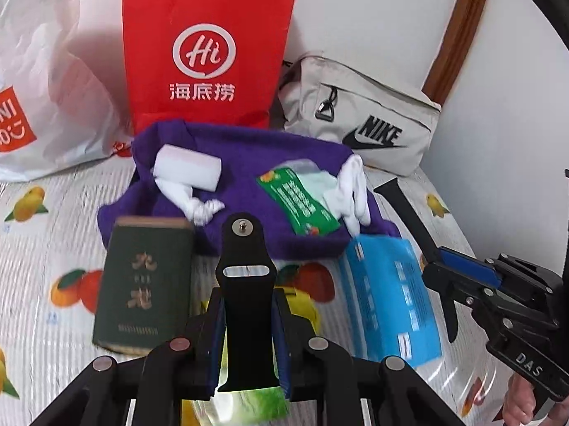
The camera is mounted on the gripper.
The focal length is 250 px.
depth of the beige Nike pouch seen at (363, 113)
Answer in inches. Approximately 14.7 in.
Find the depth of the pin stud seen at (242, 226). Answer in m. Approximately 0.128 m.
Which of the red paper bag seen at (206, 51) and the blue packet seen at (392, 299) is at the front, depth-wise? The blue packet.
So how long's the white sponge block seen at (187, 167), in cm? Approximately 8.2 cm.
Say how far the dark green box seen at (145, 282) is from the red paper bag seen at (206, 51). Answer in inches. Approximately 11.8 in.
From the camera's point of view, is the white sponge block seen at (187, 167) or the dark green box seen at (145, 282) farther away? The white sponge block.
